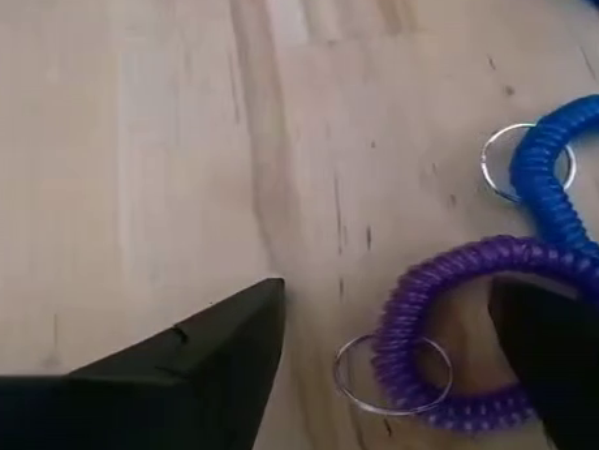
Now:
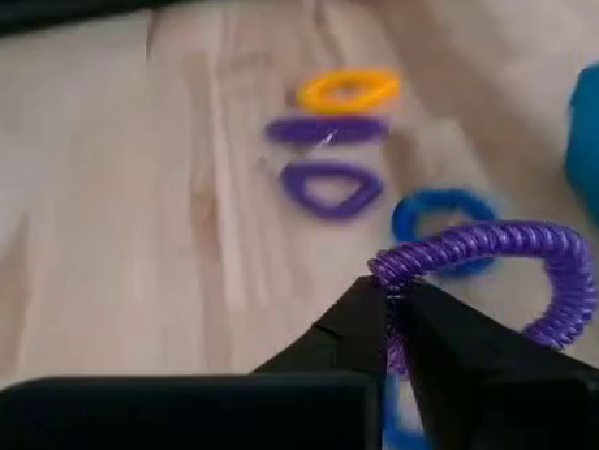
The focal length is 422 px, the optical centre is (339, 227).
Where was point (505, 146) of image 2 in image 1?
out of view
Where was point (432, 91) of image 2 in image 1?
out of view
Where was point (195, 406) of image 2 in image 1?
on the gripper
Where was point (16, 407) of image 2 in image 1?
on the gripper
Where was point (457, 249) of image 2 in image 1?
moved
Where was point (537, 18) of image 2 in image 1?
out of view
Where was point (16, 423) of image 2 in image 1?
on the gripper
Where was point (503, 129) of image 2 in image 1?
out of view
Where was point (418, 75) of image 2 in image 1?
out of view
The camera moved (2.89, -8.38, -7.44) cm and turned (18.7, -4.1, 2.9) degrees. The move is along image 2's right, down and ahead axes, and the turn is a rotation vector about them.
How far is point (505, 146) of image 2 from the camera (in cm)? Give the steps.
Match in image 1: out of view, so can't triangulate
Depth by eye ≈ 23.3 cm
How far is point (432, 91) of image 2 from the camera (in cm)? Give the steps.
Match in image 1: out of view, so can't triangulate
Depth by eye ≈ 26.5 cm
